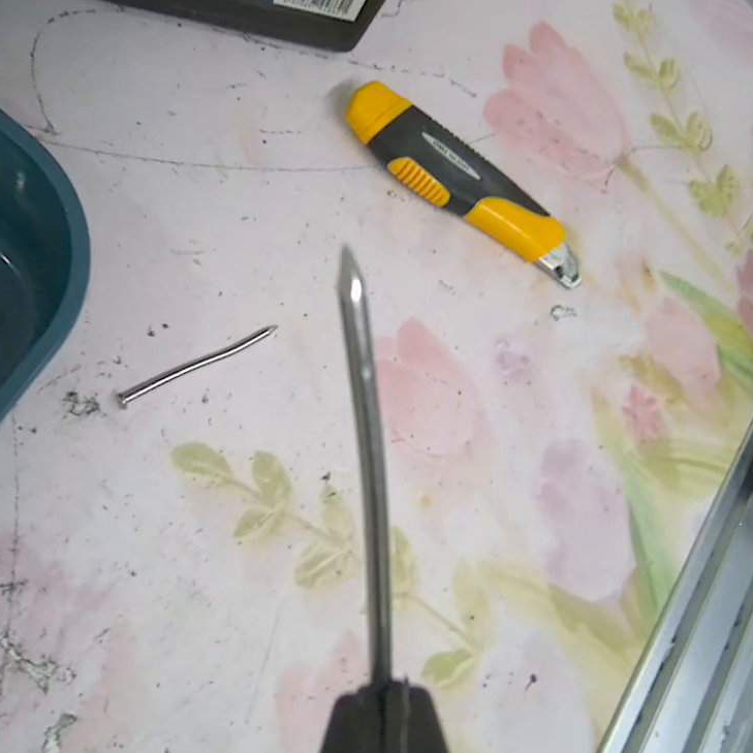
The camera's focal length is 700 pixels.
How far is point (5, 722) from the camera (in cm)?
23.6
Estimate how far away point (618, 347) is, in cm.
40.1
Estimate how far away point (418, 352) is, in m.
0.34
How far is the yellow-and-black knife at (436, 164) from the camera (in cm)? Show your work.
Physical size ≈ 15.5 cm
Edges: (351, 102), (579, 270)
Size in pixels = √((579 − 351)² + (270 − 102)²) = 283 px
Depth = focal length × physical size ÷ size in pixels = 700 × 15.5 ÷ 283 = 38.3 cm
